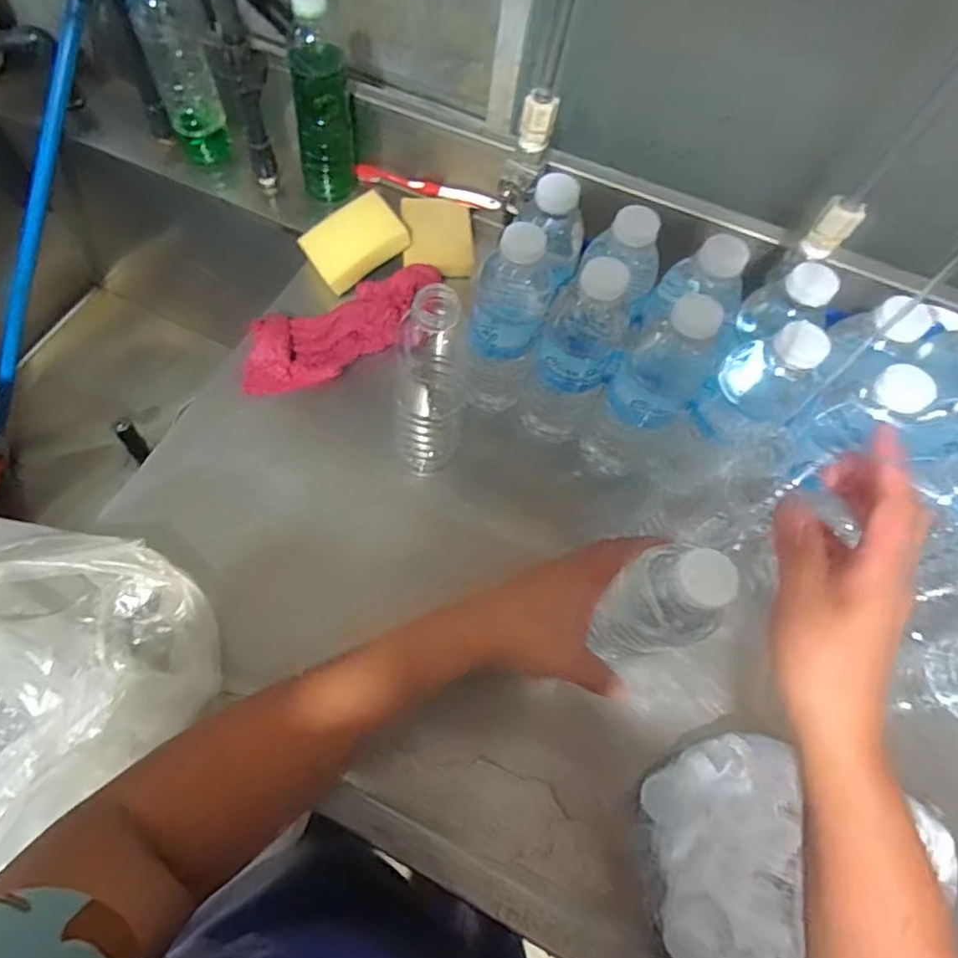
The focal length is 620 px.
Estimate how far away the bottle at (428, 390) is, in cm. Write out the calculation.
Opposite edges: (429, 284), (429, 473)
Actual span ~ 15.5 cm
Apparent span = 473 - 284 = 189 px
Distance = focal length * actual span / apparent span = 620 * 15.5 / 189 = 50.8 cm
